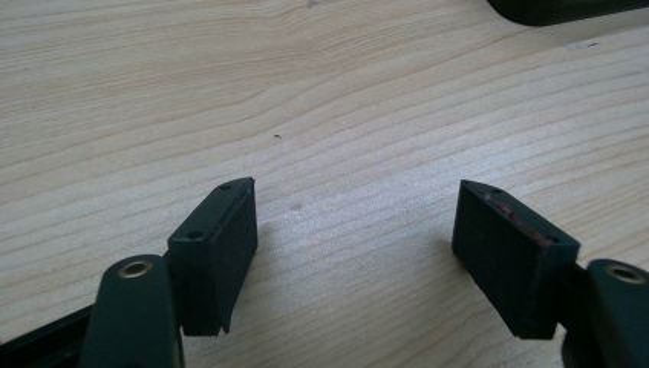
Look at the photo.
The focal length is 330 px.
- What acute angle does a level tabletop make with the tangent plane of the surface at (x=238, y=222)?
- 85 degrees
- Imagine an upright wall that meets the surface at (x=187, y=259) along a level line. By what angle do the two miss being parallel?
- 51 degrees
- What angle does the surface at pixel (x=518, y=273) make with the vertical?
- 3 degrees
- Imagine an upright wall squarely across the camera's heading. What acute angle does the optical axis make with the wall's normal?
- 61 degrees
